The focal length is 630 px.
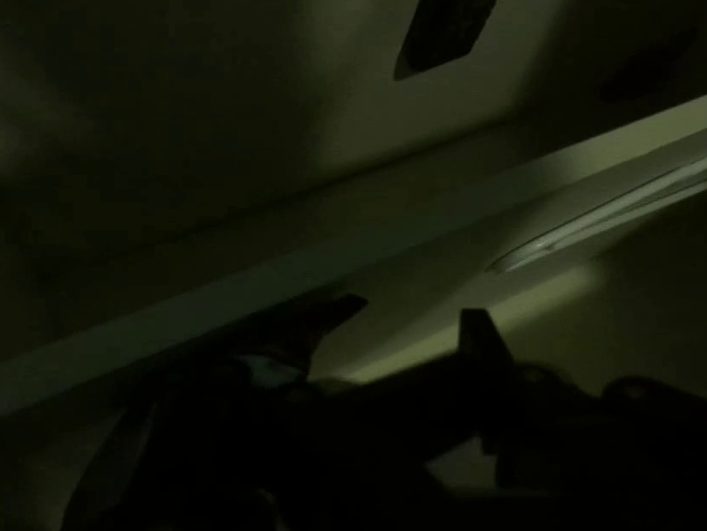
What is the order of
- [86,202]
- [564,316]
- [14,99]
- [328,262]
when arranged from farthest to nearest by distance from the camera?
[564,316], [86,202], [14,99], [328,262]

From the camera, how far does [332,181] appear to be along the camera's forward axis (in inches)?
25.21

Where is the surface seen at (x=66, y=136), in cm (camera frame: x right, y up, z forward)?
(-17.2, 7.7, 37.6)

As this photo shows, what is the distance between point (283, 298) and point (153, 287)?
1.349 ft

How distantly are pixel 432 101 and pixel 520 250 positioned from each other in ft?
0.968

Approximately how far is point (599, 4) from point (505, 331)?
0.314 metres

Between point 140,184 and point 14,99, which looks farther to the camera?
point 140,184

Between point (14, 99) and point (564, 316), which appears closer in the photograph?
point (14, 99)

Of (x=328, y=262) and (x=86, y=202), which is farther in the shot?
(x=86, y=202)

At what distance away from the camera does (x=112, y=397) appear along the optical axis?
192 mm

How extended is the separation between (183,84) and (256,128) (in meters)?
0.096

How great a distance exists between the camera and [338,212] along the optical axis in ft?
2.095

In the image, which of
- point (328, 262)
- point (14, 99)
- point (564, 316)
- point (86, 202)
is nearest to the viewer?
point (328, 262)

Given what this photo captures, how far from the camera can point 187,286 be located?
57.4 centimetres

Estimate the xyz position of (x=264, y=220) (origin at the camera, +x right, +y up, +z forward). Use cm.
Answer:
(-8.8, 4.4, 61.6)

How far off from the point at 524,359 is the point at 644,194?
0.334 m

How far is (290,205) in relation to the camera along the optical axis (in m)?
0.629

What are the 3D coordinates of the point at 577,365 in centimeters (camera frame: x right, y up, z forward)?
(22.8, -10.1, 64.2)

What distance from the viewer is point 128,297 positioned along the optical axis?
558mm

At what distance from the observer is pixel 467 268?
30.6 cm

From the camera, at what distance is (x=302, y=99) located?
46.7cm

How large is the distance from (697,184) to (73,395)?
0.382 metres

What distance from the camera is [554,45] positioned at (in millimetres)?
596
